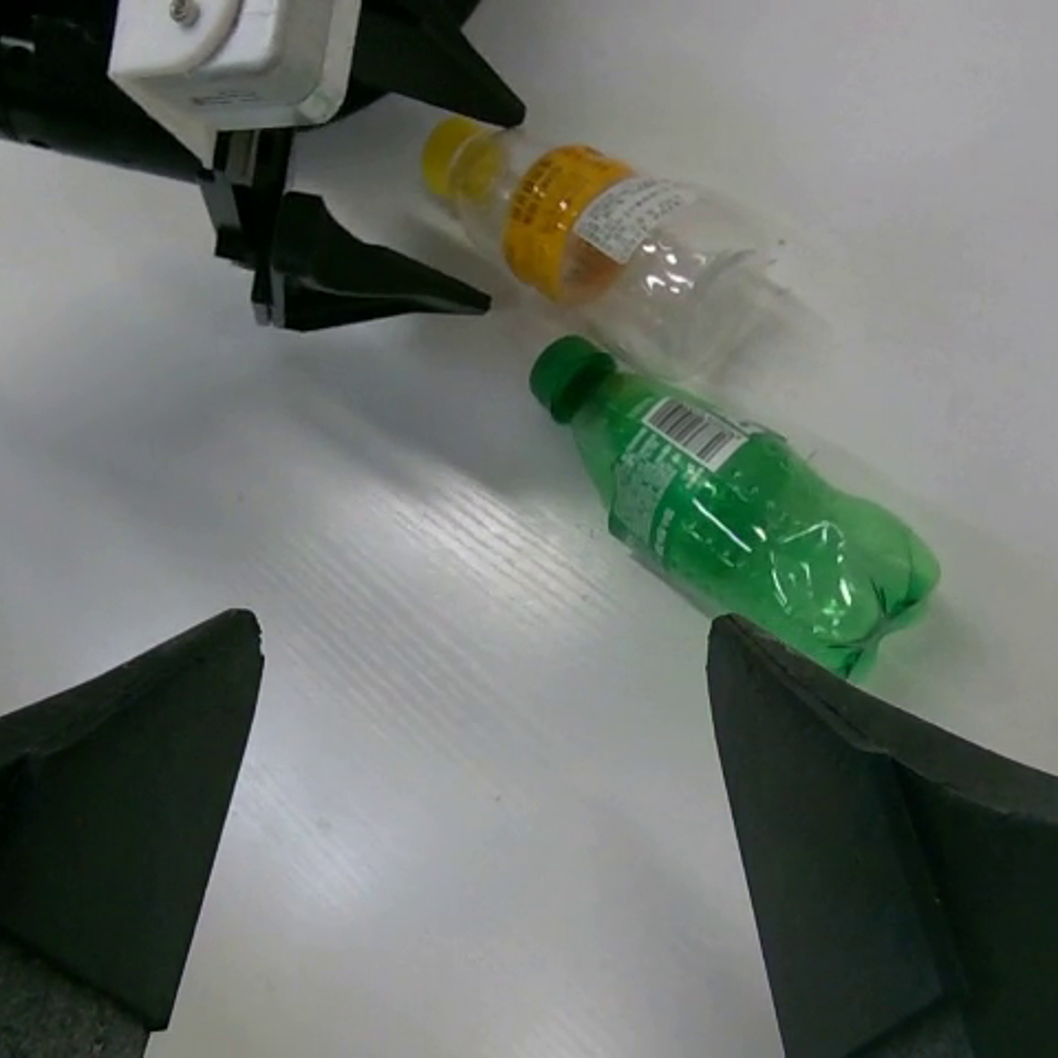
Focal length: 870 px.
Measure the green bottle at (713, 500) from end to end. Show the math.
Real size ≈ 15.6 cm
Opposite edges: (531, 379), (900, 625)
Size in pixels = √((900 − 531)² + (625 − 379)²) = 443 px
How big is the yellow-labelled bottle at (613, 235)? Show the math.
Real size ≈ 15.0 cm
Opposite edges: (450, 119), (748, 331)
Size in pixels = √((748 − 450)² + (331 − 119)²) = 366 px
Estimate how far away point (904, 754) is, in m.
0.09
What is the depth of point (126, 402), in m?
0.40
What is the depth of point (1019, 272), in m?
0.32
